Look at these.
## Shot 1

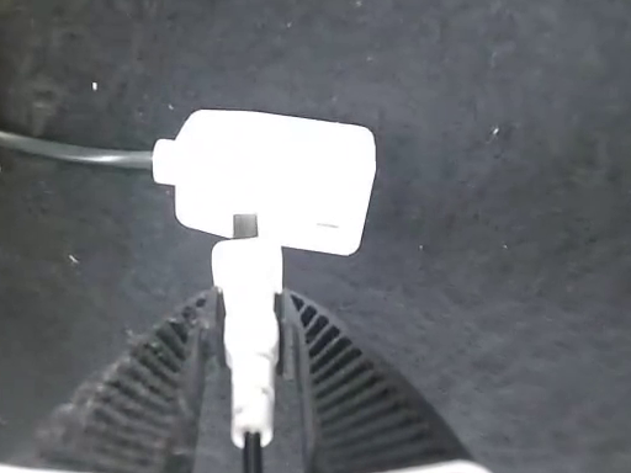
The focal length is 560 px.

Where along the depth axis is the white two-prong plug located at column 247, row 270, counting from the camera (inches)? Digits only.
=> 5.0
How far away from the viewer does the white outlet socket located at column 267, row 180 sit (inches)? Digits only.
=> 5.4
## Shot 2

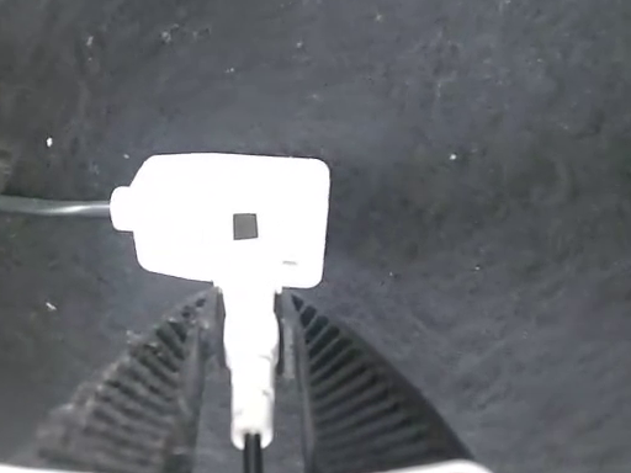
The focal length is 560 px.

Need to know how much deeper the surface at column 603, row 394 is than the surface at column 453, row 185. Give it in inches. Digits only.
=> 1.6
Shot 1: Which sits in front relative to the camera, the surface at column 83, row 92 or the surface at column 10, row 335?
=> surface at column 83, row 92
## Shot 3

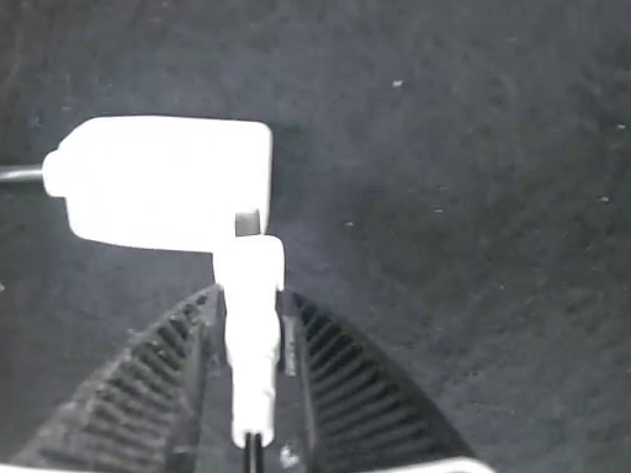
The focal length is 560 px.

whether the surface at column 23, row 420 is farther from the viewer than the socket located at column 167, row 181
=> Yes.
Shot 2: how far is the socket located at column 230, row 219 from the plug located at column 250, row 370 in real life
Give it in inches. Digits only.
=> 1.5
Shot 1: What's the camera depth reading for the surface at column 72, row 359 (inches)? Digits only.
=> 7.8
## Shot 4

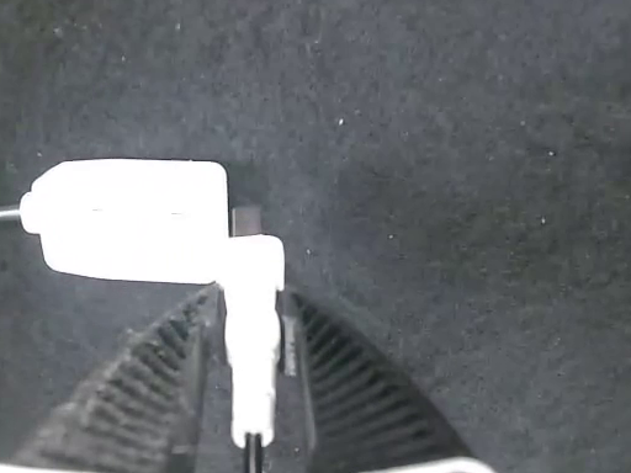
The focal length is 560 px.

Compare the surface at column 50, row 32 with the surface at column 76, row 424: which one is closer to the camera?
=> surface at column 76, row 424
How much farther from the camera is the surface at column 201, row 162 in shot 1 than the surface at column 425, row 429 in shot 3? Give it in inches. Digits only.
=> 1.8
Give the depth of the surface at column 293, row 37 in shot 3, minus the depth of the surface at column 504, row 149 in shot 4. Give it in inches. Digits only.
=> -0.8
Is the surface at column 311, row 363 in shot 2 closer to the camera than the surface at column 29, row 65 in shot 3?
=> Yes.
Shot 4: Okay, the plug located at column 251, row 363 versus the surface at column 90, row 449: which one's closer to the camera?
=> surface at column 90, row 449
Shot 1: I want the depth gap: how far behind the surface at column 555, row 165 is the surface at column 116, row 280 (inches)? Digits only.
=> 0.9
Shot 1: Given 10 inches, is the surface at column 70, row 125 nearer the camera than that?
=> Yes.
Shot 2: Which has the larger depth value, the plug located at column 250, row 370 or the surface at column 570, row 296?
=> surface at column 570, row 296
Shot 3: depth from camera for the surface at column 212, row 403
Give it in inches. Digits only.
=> 7.4
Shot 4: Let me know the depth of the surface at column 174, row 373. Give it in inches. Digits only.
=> 3.9
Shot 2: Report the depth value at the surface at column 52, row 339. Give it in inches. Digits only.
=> 7.2
